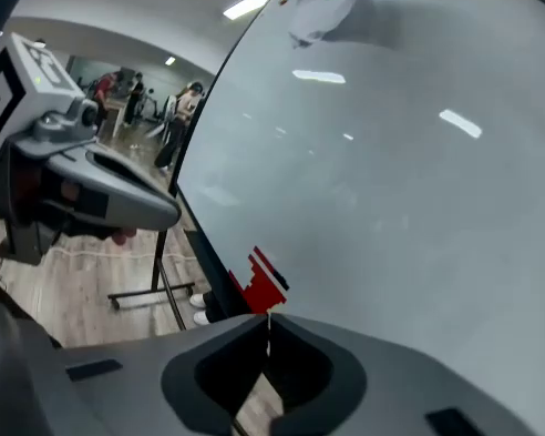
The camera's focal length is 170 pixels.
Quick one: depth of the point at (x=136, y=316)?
The depth is 71.5 centimeters.
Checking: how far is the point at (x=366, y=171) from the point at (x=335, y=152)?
That's roughly 4.9 centimeters.
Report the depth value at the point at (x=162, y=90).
Estimated at 354.1 centimeters.
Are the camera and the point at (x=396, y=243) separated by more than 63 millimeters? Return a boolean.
true
